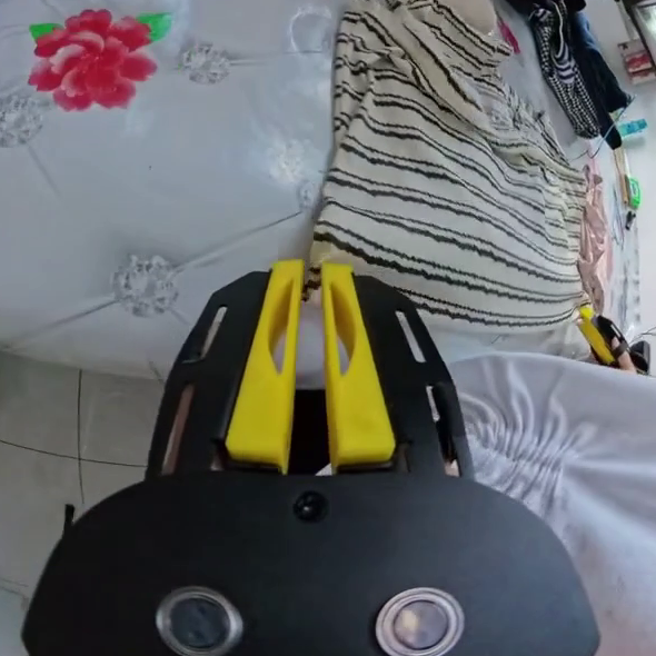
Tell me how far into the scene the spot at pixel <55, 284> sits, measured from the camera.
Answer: ~14.1 centimetres.
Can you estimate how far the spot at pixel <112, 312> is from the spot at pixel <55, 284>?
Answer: ~4.1 centimetres.
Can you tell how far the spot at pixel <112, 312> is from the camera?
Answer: ~16.6 centimetres.
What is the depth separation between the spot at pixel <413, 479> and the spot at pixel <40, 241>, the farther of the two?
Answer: ~7.4 centimetres.
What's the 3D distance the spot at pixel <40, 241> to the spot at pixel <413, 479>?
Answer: ~21.3 centimetres.
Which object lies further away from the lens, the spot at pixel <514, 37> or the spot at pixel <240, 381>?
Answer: The spot at pixel <514, 37>.
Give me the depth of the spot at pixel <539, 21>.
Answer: ~45.7 centimetres.
